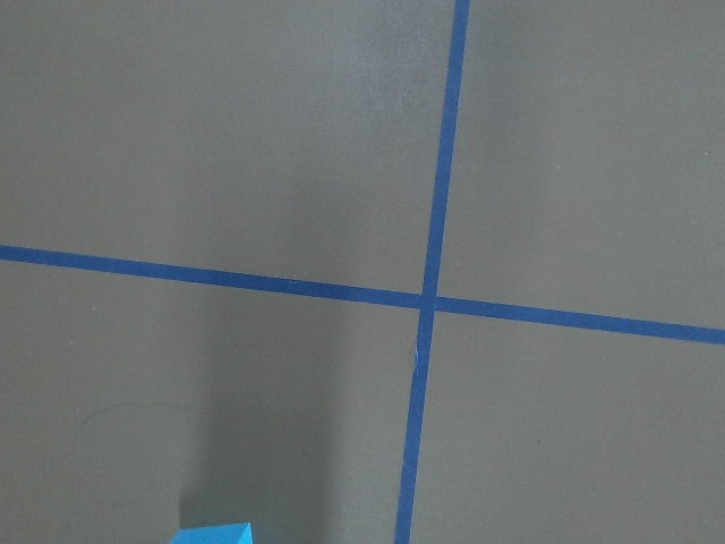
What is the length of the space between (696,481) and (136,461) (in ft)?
1.29

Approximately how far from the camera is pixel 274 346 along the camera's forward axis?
0.37m

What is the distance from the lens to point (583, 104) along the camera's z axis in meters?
0.38

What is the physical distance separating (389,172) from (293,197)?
0.235ft

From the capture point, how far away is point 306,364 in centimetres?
37.2

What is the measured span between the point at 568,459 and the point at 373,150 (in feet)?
0.85

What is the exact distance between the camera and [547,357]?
36.9 centimetres

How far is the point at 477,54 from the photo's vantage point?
38.4 cm

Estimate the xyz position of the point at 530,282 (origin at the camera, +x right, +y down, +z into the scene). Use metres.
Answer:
(0.120, 0.009, 0.373)

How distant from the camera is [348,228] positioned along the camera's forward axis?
37.8 centimetres

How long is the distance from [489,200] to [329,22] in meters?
0.18

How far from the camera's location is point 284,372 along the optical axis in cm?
37.2

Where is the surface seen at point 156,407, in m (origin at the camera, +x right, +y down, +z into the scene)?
(-0.146, 0.098, 0.372)

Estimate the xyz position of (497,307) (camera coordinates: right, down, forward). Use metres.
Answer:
(0.096, 0.027, 0.372)

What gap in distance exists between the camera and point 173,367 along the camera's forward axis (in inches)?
14.69

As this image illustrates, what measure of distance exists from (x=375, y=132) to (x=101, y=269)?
0.729ft

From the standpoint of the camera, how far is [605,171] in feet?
1.24

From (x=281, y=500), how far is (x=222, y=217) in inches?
8.10
